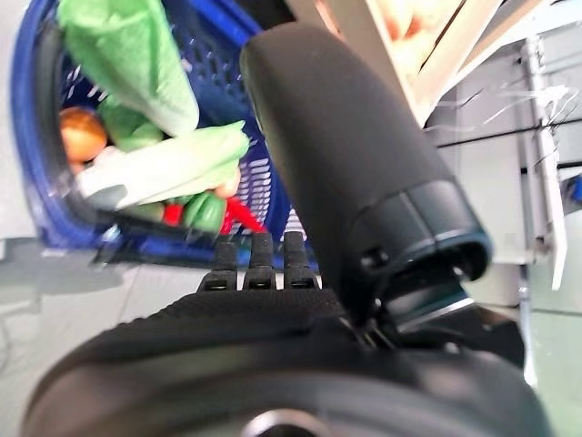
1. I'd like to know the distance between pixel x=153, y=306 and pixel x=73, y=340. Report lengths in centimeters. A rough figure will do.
13
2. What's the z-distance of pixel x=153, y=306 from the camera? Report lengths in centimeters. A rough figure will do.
55
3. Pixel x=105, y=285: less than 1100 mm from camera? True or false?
True.
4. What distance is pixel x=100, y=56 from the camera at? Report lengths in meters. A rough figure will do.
0.25
